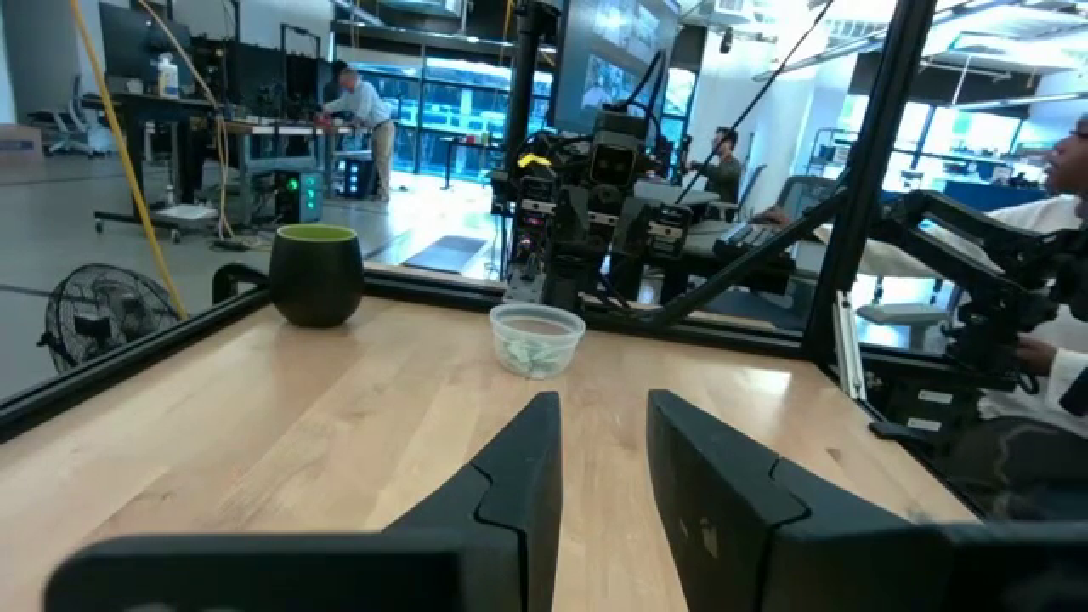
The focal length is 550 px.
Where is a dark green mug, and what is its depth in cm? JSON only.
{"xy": [315, 269], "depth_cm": 59.1}
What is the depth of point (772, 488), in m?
0.066
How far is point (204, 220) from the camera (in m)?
3.950
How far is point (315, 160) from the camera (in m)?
4.940
